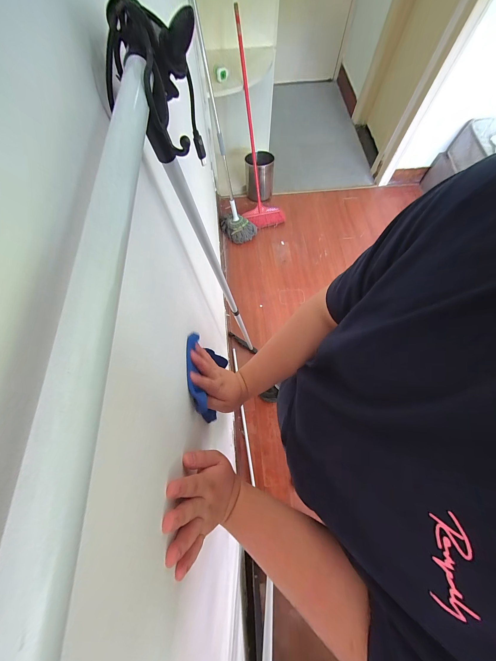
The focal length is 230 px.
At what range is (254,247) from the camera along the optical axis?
1.761 meters

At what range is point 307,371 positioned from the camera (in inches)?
14.49

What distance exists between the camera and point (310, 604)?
25.2 centimetres

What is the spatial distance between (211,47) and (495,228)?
2422 mm

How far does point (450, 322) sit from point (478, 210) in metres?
0.097

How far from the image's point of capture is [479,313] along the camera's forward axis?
17.6 centimetres

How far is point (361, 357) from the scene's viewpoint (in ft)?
0.843

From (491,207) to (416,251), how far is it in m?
0.055

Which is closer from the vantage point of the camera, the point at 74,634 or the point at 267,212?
the point at 74,634

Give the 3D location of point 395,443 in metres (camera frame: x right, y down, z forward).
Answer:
(0.134, 0.104, 0.205)

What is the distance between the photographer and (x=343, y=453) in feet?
0.821

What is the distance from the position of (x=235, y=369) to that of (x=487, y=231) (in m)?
1.275

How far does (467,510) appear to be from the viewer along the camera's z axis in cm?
15.3

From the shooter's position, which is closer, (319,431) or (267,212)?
(319,431)

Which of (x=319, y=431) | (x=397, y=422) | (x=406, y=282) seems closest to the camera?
(x=397, y=422)

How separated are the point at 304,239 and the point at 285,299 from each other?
0.504 m

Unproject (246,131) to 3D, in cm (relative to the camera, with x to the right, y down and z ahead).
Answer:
(-0.1, -150.3, 188.1)

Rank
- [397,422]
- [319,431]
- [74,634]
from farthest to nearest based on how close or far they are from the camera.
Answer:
[74,634], [319,431], [397,422]

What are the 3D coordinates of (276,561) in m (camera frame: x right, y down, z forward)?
(0.039, 0.302, 0.287)

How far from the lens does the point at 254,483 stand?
1182 mm

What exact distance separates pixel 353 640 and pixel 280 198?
2.143m

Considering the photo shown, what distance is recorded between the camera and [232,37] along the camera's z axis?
156.0cm

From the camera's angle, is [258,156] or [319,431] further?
[258,156]
